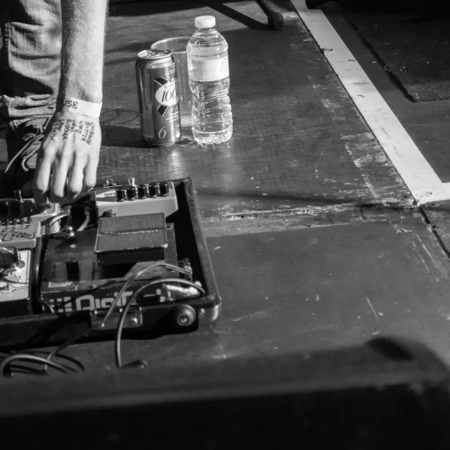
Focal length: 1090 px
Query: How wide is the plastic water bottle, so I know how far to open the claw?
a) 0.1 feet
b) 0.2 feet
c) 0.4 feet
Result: b) 0.2 feet
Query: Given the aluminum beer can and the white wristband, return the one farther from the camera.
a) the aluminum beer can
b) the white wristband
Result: a) the aluminum beer can
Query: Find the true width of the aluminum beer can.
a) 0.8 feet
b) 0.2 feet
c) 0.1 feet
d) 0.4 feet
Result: b) 0.2 feet
